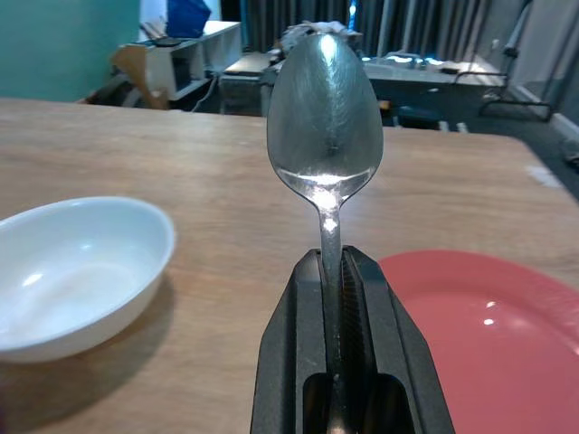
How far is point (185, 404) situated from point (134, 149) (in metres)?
0.40

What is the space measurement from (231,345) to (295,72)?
7.27 inches

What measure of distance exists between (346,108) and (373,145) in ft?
0.05

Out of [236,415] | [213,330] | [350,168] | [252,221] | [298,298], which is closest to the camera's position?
[298,298]

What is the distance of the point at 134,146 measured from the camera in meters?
0.54

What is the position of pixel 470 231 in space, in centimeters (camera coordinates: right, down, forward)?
(18.0, 2.1, 36.4)

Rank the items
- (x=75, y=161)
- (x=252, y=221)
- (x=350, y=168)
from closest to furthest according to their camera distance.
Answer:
(x=350, y=168) < (x=252, y=221) < (x=75, y=161)

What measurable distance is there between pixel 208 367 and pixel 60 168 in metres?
0.38

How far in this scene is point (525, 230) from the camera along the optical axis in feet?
1.21

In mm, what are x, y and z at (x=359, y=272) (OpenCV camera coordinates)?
(16, 15, 87)

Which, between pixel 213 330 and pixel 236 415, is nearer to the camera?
pixel 236 415

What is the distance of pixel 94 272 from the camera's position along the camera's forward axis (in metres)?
0.29

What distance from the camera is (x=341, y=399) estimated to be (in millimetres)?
77

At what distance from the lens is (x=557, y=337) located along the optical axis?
0.25 meters

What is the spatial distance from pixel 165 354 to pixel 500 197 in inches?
15.45

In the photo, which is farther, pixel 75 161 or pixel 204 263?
pixel 75 161

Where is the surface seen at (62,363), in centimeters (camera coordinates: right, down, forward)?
(-14.4, 9.7, 22.9)

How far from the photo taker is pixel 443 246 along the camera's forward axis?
0.34 metres

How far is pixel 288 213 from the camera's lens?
0.39 metres

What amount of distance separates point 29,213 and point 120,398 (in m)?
0.17

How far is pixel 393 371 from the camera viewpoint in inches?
2.57

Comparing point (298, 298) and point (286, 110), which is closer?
point (298, 298)

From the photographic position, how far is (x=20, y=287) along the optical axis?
0.869 ft
